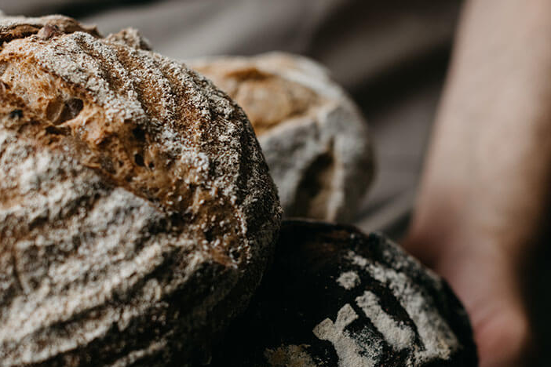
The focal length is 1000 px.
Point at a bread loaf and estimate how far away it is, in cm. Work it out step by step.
Location: (301, 130)
Edges: (249, 59), (355, 212)
Apparent span = √((355 − 249)² + (212 − 59)²) = 186 px
True span ≈ 11.0 cm
Depth = focal length × true span / apparent span = 1000 × 11.0 / 186 = 59.1 cm
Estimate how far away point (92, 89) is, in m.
0.406
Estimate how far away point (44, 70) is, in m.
0.410
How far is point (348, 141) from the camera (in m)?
0.602
